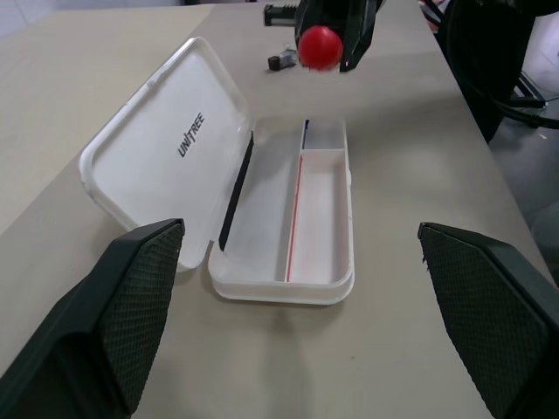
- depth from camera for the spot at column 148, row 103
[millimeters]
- Estimated at 208 millimeters.
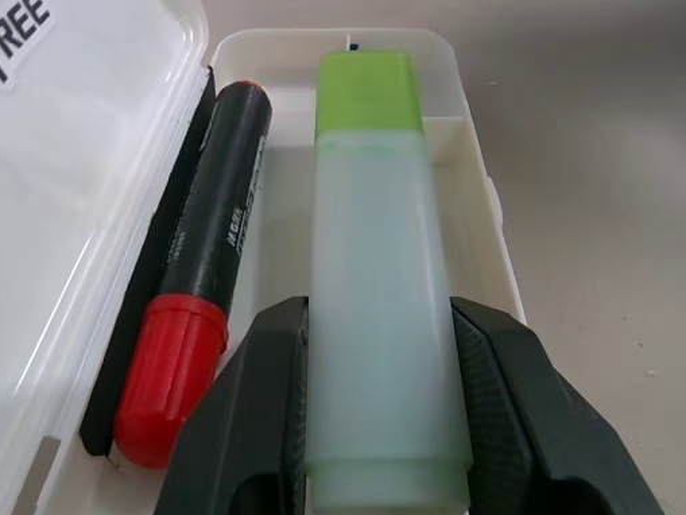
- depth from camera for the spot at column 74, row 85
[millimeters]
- Estimated at 125 millimeters.
